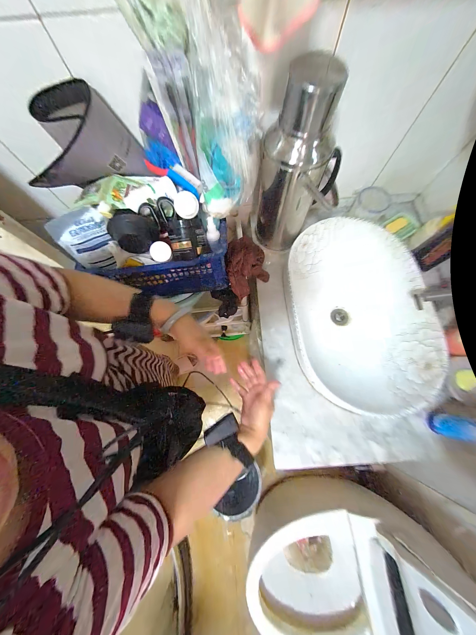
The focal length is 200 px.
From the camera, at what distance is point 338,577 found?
800mm

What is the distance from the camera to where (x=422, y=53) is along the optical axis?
40.1 centimetres

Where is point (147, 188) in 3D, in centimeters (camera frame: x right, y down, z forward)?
(-20.4, -29.1, 46.1)

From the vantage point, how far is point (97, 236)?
47.8 centimetres

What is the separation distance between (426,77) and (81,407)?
88.1 centimetres

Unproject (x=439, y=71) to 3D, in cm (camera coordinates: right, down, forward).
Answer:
(41.7, -51.0, 42.2)

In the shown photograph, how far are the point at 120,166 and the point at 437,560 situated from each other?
135.4cm

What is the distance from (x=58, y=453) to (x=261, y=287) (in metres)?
0.56

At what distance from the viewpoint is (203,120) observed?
356 millimetres

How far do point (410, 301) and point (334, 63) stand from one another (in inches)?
23.24

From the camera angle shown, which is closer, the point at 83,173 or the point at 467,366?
the point at 83,173

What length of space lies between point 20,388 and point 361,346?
76.4 cm

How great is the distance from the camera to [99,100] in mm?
419

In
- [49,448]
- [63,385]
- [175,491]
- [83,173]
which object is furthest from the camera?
[83,173]

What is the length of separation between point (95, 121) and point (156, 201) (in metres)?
0.18

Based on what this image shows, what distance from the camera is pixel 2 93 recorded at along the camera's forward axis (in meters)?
0.42

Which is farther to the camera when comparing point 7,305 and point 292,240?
point 292,240

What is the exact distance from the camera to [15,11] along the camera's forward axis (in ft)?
1.09

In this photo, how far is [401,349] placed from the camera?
618mm

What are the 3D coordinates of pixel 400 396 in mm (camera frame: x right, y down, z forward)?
(421, 205, 527)

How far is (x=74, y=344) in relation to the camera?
11.30 inches

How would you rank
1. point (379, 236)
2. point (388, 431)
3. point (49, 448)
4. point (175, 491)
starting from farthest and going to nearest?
point (379, 236) > point (388, 431) > point (175, 491) > point (49, 448)
